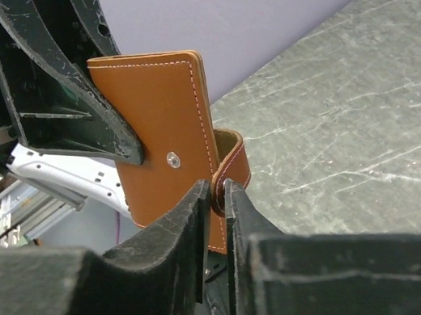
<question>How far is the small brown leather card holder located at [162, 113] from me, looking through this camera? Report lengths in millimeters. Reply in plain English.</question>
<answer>It's 170 mm away.</answer>
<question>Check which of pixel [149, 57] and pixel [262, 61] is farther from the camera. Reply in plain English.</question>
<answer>Looks like pixel [262, 61].</answer>
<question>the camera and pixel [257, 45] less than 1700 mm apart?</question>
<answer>yes</answer>
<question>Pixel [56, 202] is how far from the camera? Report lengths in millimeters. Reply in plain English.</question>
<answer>It's roughly 919 mm from the lens.</answer>
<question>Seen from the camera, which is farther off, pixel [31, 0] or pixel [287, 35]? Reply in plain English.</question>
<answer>Pixel [287, 35] is the farther one.</answer>
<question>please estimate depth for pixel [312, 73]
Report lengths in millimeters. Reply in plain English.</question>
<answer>About 692 mm.</answer>
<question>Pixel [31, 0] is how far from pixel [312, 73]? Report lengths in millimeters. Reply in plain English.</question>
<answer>About 594 mm, straight-line.</answer>
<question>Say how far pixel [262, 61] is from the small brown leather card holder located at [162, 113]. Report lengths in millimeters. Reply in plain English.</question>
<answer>approx 669 mm</answer>
